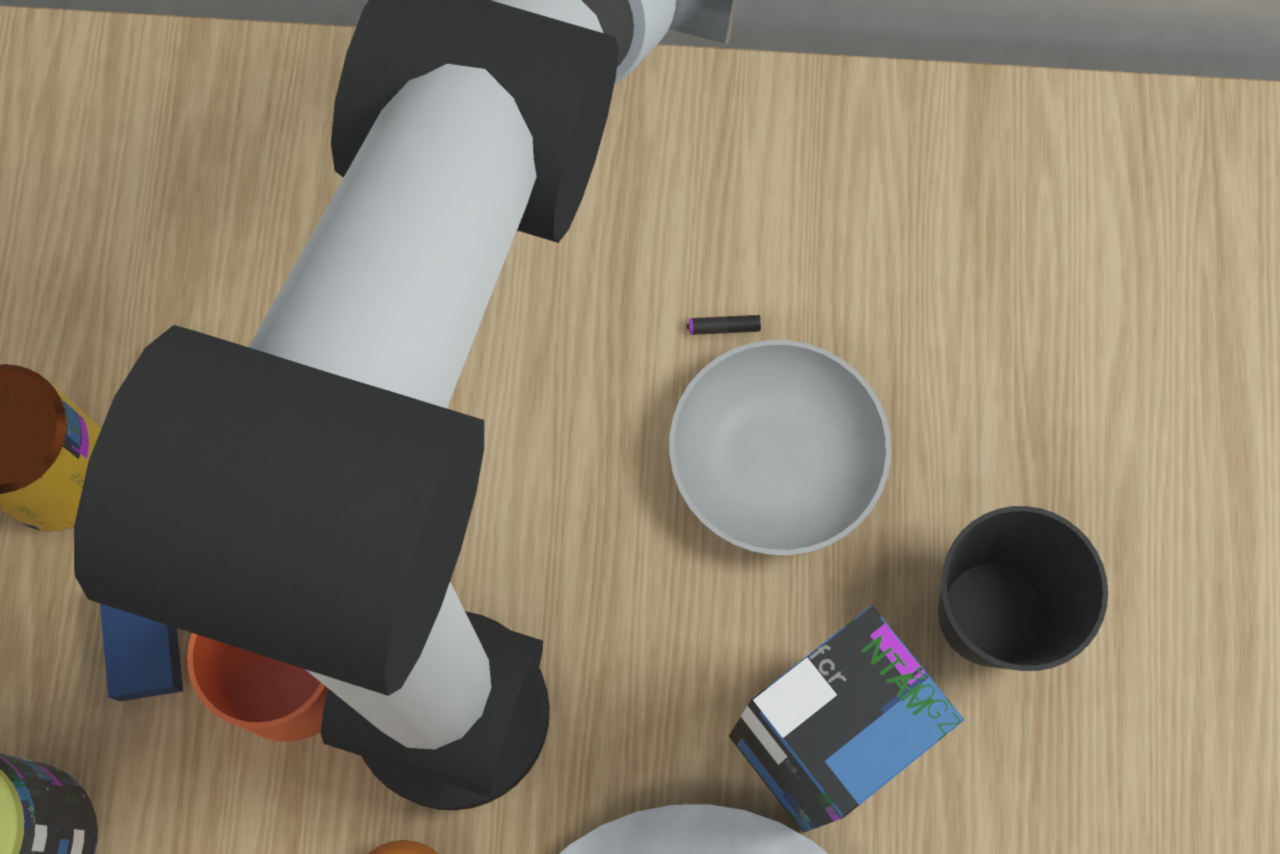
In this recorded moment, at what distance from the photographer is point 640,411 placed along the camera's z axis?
110.3 cm

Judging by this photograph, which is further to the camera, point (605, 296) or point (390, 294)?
point (605, 296)

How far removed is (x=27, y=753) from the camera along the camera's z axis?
104.9 centimetres

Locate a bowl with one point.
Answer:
(780,447)

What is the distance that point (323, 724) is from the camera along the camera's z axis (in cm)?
91.8

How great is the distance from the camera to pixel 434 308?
1.899 ft

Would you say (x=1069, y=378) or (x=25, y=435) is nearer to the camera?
(x=25, y=435)

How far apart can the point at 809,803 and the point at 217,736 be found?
35.8cm

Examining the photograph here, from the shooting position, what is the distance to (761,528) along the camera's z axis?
107.5 cm

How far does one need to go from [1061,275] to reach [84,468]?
602mm

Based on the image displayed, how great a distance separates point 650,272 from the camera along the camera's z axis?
1126mm

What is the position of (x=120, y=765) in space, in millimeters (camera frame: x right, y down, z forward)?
(-302, 197, 1047)

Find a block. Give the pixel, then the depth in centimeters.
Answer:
(139, 656), 103.9 centimeters

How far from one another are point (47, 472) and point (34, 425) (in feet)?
0.088

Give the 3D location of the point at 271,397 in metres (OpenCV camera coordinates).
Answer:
(-0.103, -0.008, 0.502)

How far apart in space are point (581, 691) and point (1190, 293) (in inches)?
17.81

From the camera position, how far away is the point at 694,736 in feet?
3.457

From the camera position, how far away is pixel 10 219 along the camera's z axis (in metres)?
1.132

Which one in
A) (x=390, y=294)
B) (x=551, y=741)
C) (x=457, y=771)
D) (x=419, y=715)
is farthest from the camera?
(x=551, y=741)
